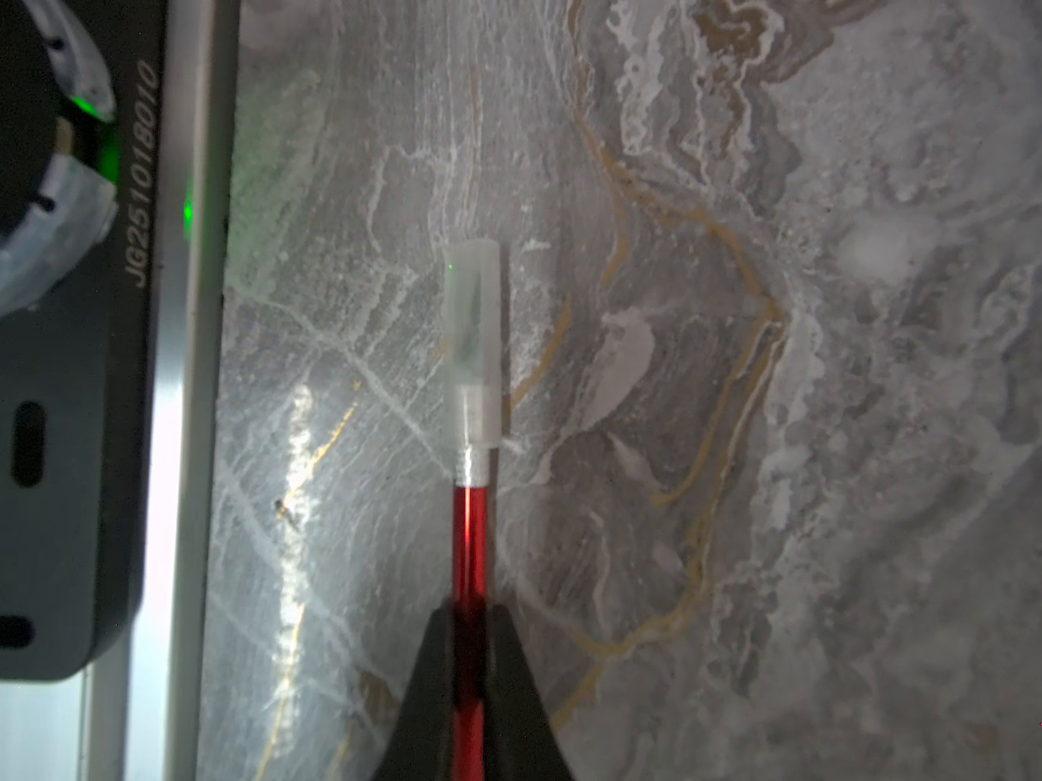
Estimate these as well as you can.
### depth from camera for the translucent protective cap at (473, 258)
Roughly 10 centimeters.

